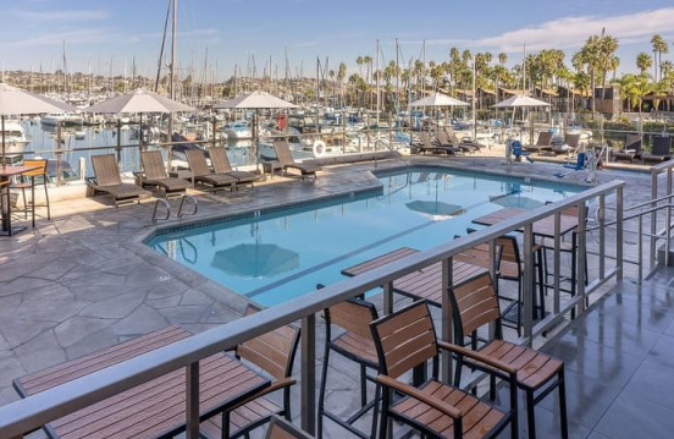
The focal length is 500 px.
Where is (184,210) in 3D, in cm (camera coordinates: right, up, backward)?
(-319, 18, -1032)

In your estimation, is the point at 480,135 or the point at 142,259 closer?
the point at 142,259

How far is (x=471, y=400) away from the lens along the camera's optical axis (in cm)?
259

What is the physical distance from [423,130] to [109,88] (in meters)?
29.8

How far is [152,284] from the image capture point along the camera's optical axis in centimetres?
610

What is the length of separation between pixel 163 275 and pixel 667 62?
80.4 meters

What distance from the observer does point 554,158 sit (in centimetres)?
1913

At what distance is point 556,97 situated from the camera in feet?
192

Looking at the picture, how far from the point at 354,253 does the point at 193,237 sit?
304 cm

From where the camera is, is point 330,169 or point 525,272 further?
point 330,169

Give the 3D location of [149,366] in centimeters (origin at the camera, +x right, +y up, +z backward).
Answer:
(-52, -40, -137)

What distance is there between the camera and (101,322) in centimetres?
498

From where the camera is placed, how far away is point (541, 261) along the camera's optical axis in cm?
535

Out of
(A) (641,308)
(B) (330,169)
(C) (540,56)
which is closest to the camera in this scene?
(A) (641,308)

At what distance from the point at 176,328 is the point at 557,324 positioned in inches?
126

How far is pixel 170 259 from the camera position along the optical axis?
7.04 meters

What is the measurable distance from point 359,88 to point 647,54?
129 feet

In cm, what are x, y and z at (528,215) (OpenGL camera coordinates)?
(131, 3, -360)

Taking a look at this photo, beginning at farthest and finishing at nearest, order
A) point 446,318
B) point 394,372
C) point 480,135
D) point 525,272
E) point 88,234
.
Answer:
point 480,135, point 88,234, point 525,272, point 446,318, point 394,372

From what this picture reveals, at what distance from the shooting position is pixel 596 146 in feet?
63.2

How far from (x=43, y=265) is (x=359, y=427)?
208 inches

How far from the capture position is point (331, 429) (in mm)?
3406

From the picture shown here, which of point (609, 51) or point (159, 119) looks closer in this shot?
point (159, 119)
